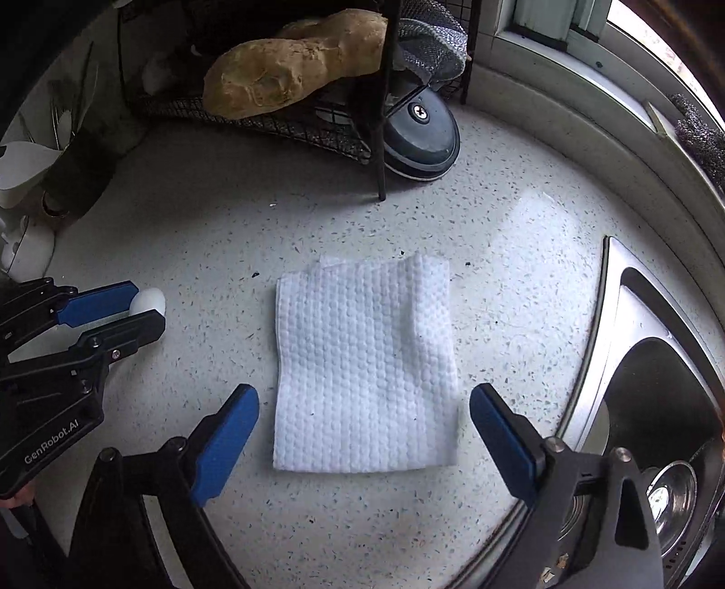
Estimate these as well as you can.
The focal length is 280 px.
### What depth would a depth sensor at the camera report for the speckled counter at x=521, y=254 in m?
About 0.139 meters

### what is distance between the grey pot lid at x=417, y=141 and the speckled counter at x=521, y=254
I need it in m.
About 0.087 meters

### Which object, the point at x=353, y=81 or the grey pot lid at x=417, y=141, has more distance to the camera?
The grey pot lid at x=417, y=141

### depth of the point at x=159, y=295
I need it in m.
About 0.128 meters

### quick q: the folded white paper towel at x=363, y=363 farther from cam than the point at x=501, y=161? Return a boolean.
False

